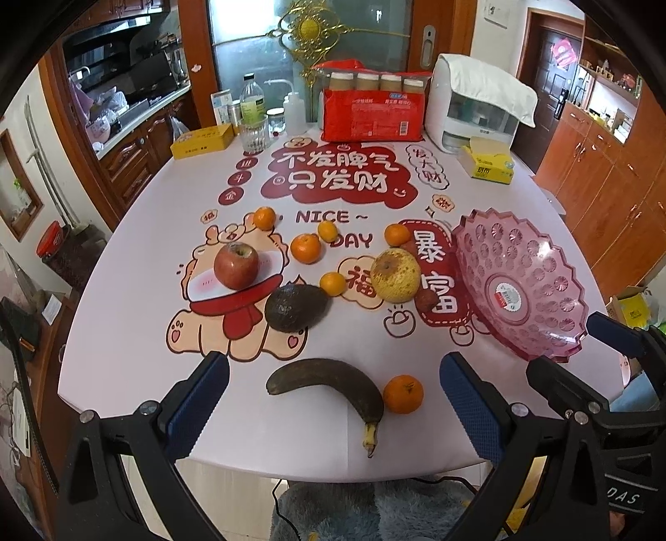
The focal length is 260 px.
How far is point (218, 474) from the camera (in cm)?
74.6
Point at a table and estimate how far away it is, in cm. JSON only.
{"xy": [354, 433], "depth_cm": 24.9}
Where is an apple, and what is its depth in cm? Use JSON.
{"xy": [235, 265], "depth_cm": 31.5}
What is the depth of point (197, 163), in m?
0.571
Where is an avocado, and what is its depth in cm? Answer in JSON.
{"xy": [296, 307], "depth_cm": 28.8}
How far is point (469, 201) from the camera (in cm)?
47.8
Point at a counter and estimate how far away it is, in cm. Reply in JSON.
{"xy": [136, 332], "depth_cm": 30.5}
